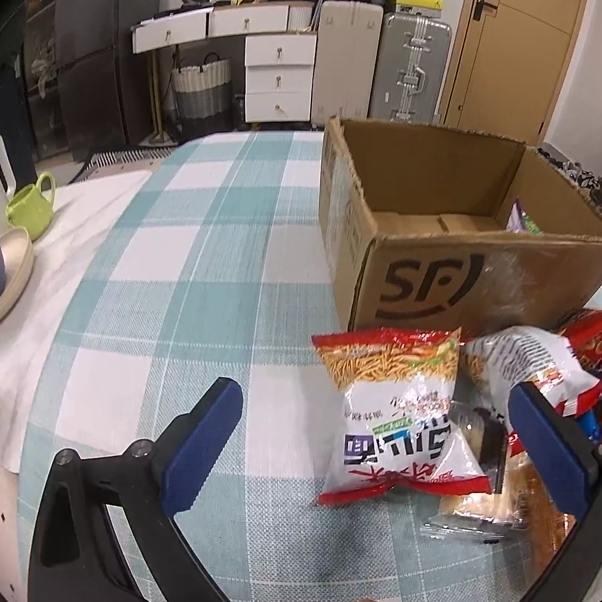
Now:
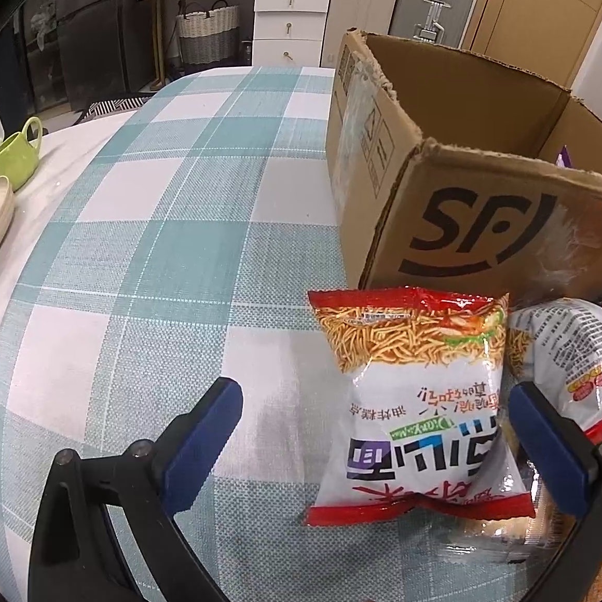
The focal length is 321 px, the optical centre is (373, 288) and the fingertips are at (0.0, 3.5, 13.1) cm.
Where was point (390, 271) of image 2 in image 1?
[368, 318]
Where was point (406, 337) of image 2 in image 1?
[380, 363]
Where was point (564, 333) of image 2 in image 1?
[509, 353]
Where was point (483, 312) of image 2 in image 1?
[439, 343]
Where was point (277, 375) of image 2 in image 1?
[291, 400]
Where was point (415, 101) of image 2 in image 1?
[384, 186]
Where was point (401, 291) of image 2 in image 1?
[379, 332]
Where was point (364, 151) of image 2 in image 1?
[345, 231]
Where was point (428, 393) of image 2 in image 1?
[398, 401]
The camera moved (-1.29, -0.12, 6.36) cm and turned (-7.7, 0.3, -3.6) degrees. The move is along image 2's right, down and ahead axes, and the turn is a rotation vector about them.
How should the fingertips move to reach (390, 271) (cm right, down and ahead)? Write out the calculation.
In image 1: (368, 318)
Lens distortion: small
Without the rotation = (368, 318) rotated by (7.7, -0.3, 3.6) degrees = (366, 274)
Shift in x = 366 − 390 = -24 px
Pixels from centre = 366 − 373 = -7 px
Depth = (focal length × move right − pixels from centre × move ahead) ÷ shift = (321 × (-1.29) − (-7) × 6.36) ÷ (-24) = (-414.09 − (-44.52)) ÷ (-24) = -369.57 ÷ (-24) = 15.4 cm
Right of the camera = (x − centre x) × depth ÷ focal length = (390 − 373) × 15.4 ÷ 321 = 0.8 cm
Down from the camera = (y − centre y) × depth ÷ focal length = (271 − 288) × 15.4 ÷ 321 = -0.8 cm
Offset = (right, down, depth) − fingertips = (0.8, -0.8, 15.4) − (0.0, 3.5, 13.1) = (0.8, -4.3, 2.3) cm
If I closed now, would that point be between the fingertips? no
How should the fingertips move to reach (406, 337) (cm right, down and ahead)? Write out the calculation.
In image 1: (380, 363)
Lens distortion: small
Without the rotation = (380, 363) rotated by (7.7, -0.3, 3.6) degrees = (375, 319)
Shift in x = 375 − 406 = -31 px
Pixels from centre = 375 − 373 = 2 px
Depth = (focal length × move right − pixels from centre × move ahead) ÷ shift = (321 × (-1.29) − 2 × 6.36) ÷ (-31) = (-414.09 − 12.72) ÷ (-31) = -426.81 ÷ (-31) = 13.8 cm
Right of the camera = (x − centre x) × depth ÷ focal length = (406 − 373) × 13.8 ÷ 321 = 1.4 cm
Down from the camera = (y − centre y) × depth ÷ focal length = (337 − 288) × 13.8 ÷ 321 = 2.1 cm
Offset = (right, down, depth) − fingertips = (1.4, 2.1, 13.8) − (0.0, 3.5, 13.1) = (1.4, -1.4, 0.7) cm
If I closed now, would that point be between the fingertips? maybe
